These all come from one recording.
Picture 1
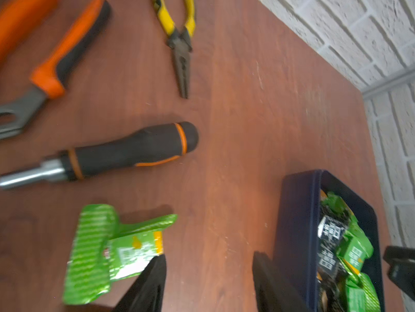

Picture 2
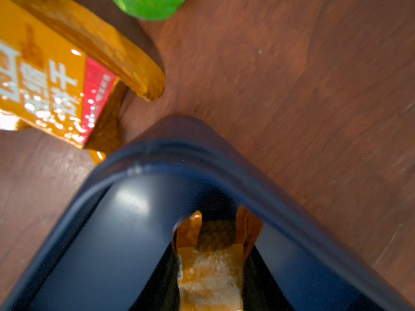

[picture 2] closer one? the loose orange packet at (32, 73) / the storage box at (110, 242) That would be the loose orange packet.
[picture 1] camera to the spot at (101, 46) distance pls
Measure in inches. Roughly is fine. Somewhere near 7 in.
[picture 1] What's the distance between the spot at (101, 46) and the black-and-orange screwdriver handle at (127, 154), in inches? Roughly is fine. About 5 in apart.
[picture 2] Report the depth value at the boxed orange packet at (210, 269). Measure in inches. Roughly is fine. Around 3 in.
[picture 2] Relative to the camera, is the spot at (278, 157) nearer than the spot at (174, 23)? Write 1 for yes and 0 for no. 0
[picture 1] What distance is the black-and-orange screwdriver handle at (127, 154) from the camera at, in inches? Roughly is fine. It's about 6 in away.
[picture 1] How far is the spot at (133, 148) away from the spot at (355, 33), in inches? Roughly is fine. Just about 25 in.
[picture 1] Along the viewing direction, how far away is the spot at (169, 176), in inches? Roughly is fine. About 8 in from the camera.
